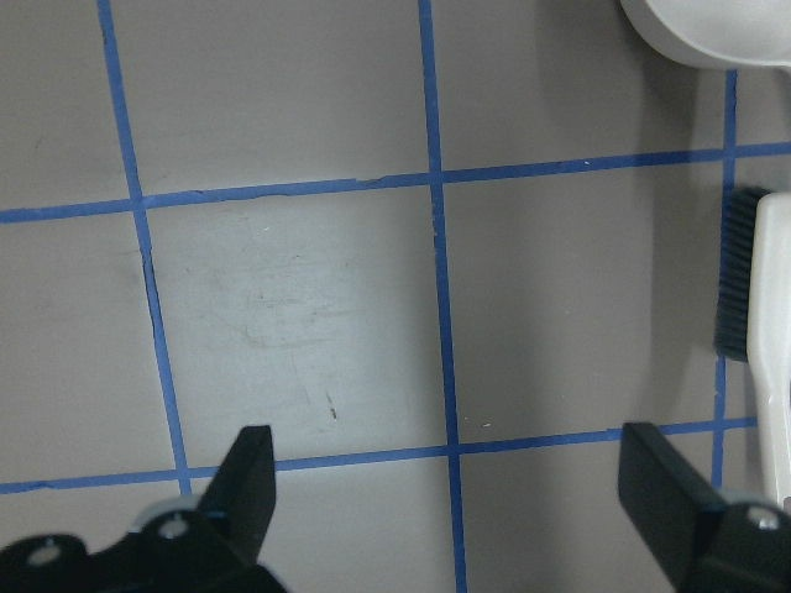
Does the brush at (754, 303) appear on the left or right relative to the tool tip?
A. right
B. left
A
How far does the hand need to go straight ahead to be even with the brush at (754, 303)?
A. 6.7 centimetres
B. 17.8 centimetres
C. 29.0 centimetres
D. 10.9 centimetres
C
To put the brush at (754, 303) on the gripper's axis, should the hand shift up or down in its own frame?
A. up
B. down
B
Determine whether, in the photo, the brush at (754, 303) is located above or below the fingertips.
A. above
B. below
A
